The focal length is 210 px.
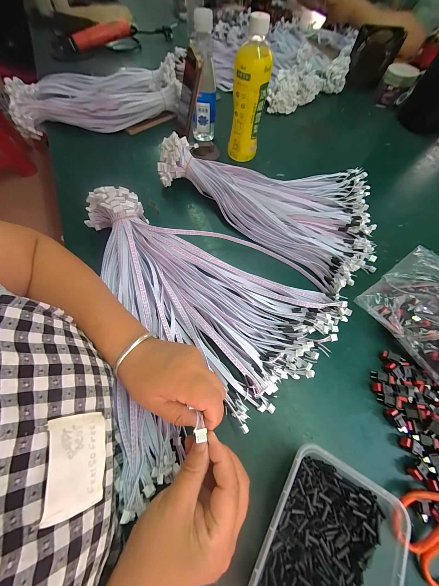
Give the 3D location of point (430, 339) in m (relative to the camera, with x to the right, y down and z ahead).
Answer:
(0.275, 0.060, 0.278)

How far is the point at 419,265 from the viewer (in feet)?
1.13

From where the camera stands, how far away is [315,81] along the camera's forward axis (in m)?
0.58

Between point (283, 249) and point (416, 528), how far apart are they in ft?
1.22

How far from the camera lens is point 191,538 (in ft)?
0.49

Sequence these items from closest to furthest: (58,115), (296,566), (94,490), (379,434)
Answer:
(94,490)
(296,566)
(379,434)
(58,115)

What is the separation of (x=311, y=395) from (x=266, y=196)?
0.35m

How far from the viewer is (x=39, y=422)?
0.15m

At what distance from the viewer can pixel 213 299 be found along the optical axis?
0.32 meters

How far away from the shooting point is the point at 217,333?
0.29 meters

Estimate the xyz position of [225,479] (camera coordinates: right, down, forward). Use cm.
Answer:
(0.5, 14.7, 16.8)

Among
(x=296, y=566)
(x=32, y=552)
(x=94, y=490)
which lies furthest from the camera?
(x=296, y=566)

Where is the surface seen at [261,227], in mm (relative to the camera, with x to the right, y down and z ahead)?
(76, -118, 389)

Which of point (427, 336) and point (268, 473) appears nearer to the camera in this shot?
point (268, 473)

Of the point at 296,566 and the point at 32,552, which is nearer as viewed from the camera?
the point at 32,552

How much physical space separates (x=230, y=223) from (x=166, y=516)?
0.39 m

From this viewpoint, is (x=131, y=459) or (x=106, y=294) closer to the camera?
(x=131, y=459)

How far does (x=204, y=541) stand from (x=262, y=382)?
0.480ft

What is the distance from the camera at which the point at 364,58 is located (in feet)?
1.99

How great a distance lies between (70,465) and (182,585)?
11.0cm

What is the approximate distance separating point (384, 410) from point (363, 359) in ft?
0.21

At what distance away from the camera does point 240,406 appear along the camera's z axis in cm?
26.0

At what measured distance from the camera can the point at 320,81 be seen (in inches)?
23.59
